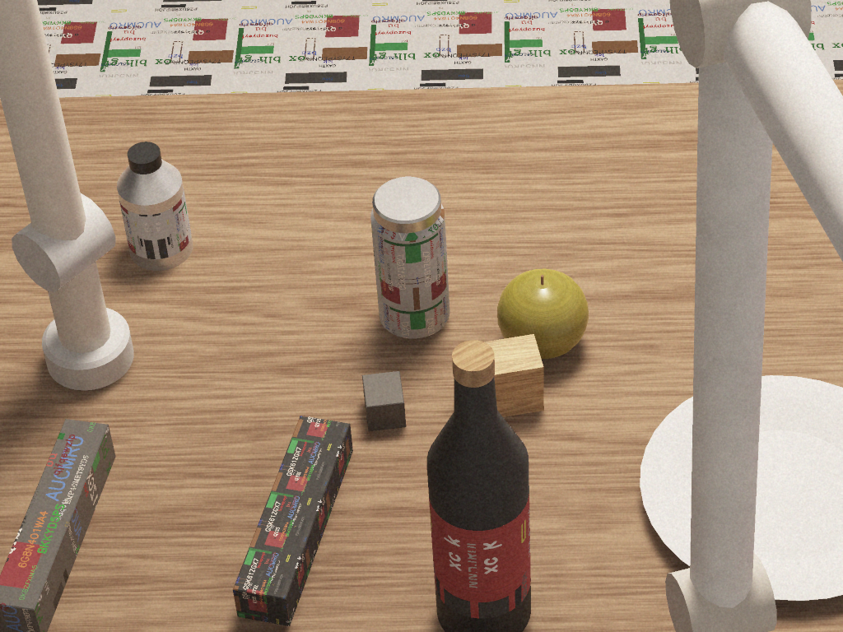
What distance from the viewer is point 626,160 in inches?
83.28

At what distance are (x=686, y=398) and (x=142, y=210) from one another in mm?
520

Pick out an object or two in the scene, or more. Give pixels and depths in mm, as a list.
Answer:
- box (293, 521): 1778 mm
- bottle (479, 506): 1599 mm

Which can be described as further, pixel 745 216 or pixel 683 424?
pixel 683 424

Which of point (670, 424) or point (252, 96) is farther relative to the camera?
point (252, 96)

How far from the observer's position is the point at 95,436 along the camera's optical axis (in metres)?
1.843

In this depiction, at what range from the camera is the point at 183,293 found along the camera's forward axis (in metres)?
2.018

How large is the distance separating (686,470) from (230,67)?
178.5 centimetres

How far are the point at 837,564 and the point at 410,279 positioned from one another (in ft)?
1.444

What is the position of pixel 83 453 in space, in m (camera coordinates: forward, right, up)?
(1.831, -0.284, -0.115)

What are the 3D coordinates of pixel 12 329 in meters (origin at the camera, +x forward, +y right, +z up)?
(1.996, -0.374, -0.012)

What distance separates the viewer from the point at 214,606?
1.768 m

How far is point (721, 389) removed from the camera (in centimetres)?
139.0

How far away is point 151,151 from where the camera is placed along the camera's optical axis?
1.974m

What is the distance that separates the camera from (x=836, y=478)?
5.989 ft

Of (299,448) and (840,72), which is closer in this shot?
(299,448)

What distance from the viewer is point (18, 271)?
204.8 centimetres

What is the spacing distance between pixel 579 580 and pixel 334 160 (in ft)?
1.836
